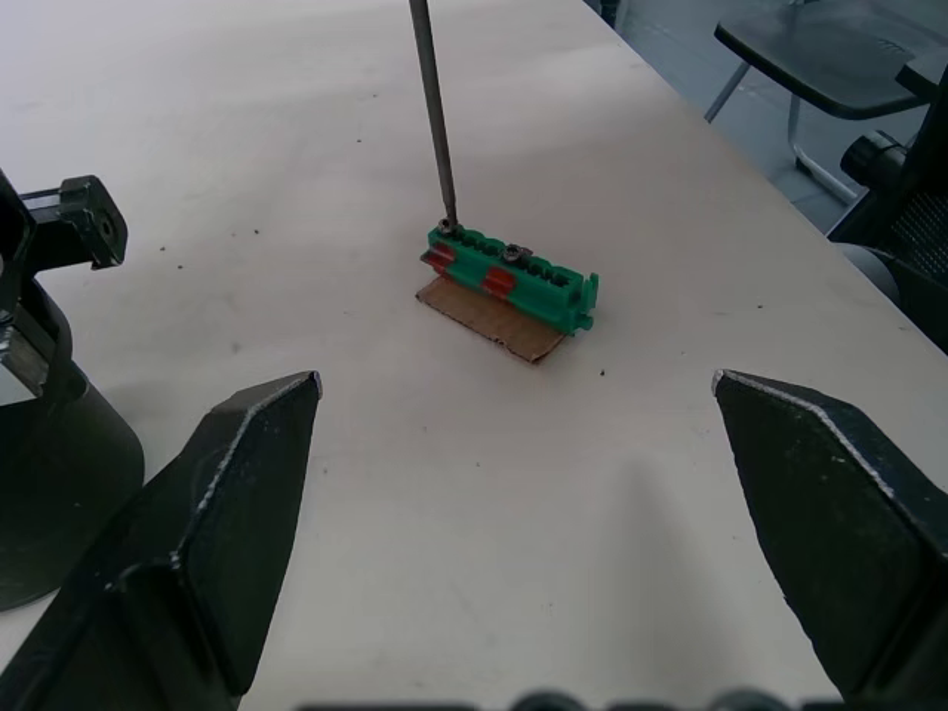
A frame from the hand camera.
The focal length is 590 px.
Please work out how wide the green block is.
Around 0.5 inches, I'd say.
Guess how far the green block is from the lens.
The green block sits about 5.6 inches away.
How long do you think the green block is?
I'd say 1.8 inches.
